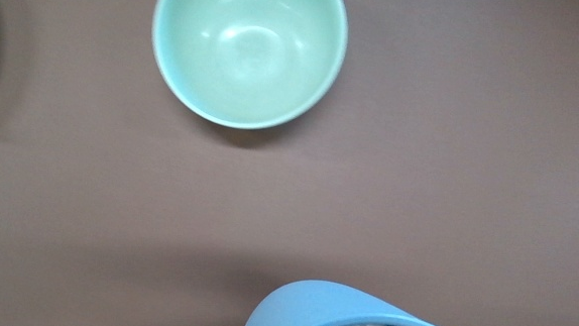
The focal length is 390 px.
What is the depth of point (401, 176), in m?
0.330
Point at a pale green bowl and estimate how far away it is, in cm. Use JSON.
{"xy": [250, 40], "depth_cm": 31.3}
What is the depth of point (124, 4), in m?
0.325
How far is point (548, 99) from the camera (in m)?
0.327
